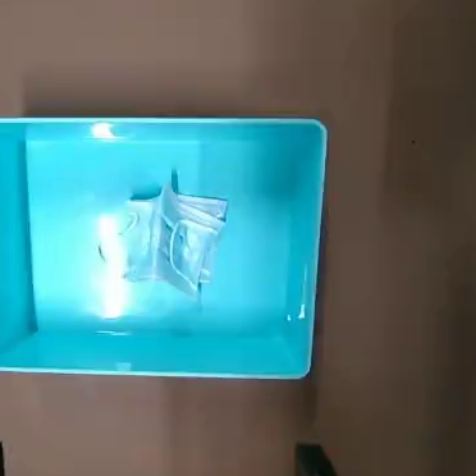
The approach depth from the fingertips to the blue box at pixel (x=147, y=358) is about 35.9 centimeters.
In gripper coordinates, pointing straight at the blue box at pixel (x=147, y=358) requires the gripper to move down.
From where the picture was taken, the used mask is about 55.5 centimeters away.
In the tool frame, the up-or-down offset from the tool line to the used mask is 5.6 centimeters up.
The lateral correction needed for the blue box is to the left.
